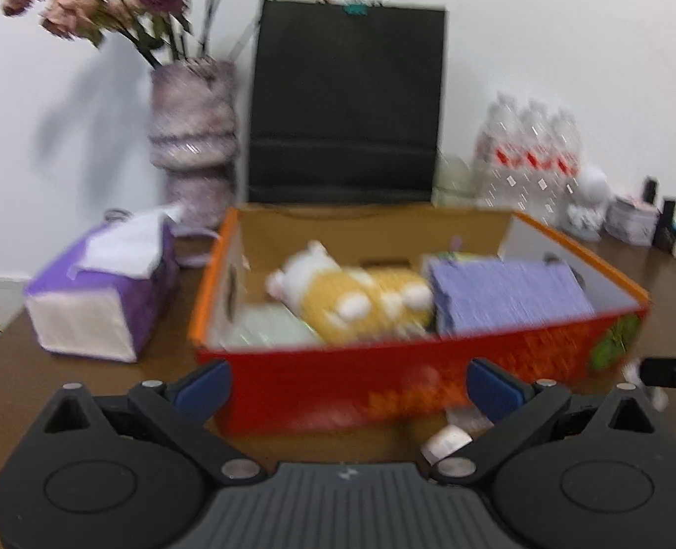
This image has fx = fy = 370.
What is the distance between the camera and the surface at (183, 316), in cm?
31.4 cm
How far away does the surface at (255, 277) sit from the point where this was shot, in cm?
38.0 cm
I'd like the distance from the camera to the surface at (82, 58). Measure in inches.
18.4 in
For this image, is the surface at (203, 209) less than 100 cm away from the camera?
yes
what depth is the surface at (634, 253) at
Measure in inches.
20.7 in
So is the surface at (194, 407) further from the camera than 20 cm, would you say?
no
